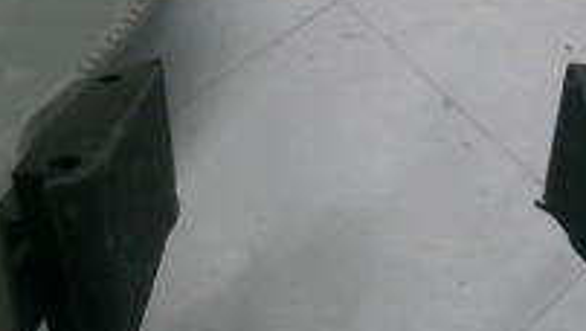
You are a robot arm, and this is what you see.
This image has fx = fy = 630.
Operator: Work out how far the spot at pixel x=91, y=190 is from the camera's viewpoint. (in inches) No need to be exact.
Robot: 3 in
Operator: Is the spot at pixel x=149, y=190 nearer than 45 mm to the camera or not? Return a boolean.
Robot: false
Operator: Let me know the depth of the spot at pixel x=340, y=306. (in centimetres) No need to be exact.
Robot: 14 cm
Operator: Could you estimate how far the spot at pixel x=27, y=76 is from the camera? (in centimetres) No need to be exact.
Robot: 17 cm
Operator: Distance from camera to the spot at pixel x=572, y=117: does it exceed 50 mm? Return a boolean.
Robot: true
